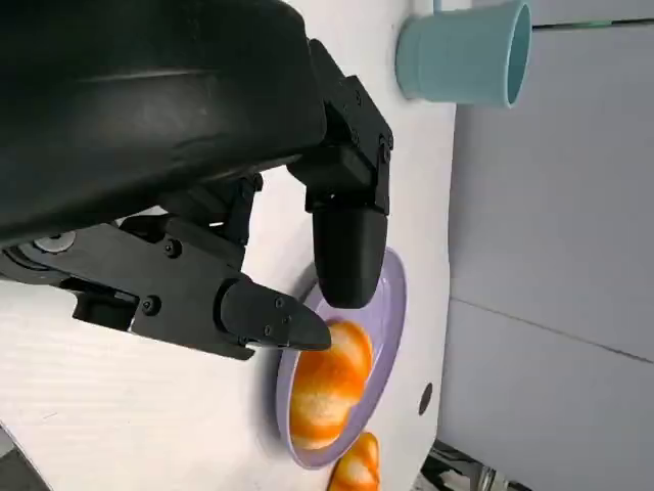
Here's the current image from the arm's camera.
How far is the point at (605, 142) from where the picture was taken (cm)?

~40.4 cm.

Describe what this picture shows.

A black robot gripper reaches toward bread on a purple plate, with another piece of bread and a light teal mug nearby.

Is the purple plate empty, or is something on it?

The purple plate has a piece of bread on it.

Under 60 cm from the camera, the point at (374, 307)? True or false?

True.

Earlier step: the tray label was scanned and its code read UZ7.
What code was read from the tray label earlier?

UZ7

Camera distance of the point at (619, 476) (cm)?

~56.5 cm.

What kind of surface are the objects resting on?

A white tabletop

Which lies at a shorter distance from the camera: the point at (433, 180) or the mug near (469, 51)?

The mug near (469, 51).

